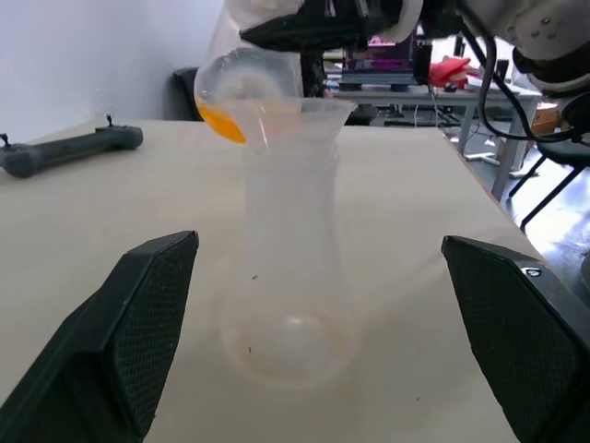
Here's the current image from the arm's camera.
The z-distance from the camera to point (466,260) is 0.092 m.
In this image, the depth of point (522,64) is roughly 0.298 m.
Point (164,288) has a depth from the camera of 0.076 m.
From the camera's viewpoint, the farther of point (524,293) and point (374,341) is point (374,341).
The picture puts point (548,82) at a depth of 0.294 m.
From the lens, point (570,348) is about 0.058 m away.
